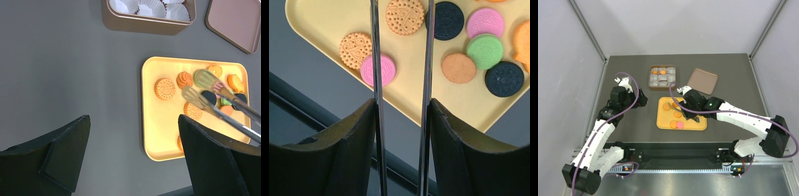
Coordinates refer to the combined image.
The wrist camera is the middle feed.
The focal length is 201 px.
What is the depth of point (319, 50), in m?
0.259
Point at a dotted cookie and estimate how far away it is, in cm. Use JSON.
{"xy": [405, 15], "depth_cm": 24.0}
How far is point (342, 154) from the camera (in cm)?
6.4
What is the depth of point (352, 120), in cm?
9.8
